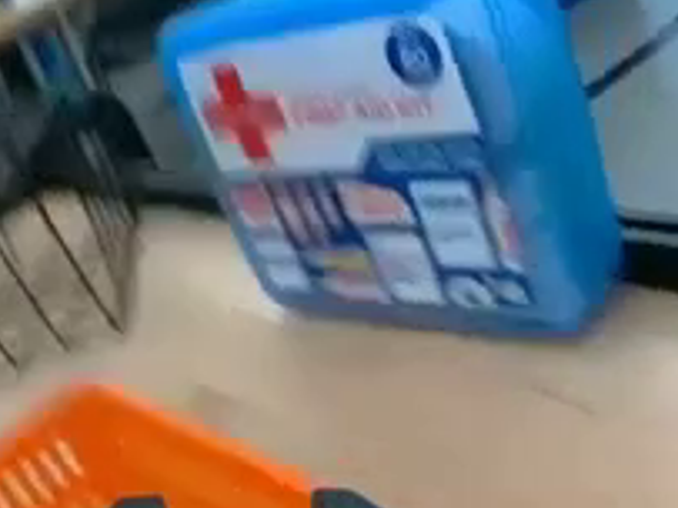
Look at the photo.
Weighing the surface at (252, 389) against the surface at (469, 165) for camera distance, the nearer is the surface at (469, 165).
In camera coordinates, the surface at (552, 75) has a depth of 35.6 cm.
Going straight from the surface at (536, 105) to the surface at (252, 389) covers 15.8 cm.
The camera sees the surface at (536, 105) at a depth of 35.4 cm.
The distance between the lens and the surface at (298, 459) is 38.2 cm.
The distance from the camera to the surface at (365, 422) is 38.9 cm.
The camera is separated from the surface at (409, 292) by 41.9 cm.
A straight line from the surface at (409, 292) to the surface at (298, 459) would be 7.9 cm long.
